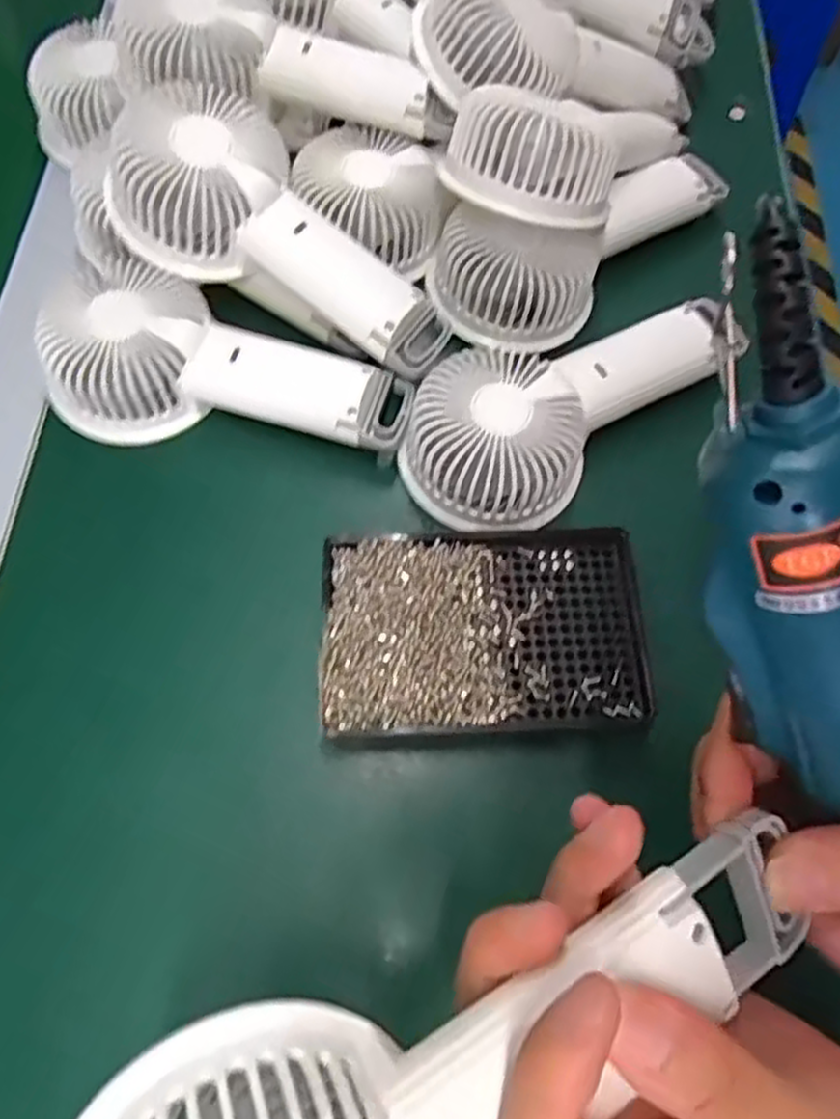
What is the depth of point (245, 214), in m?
0.350
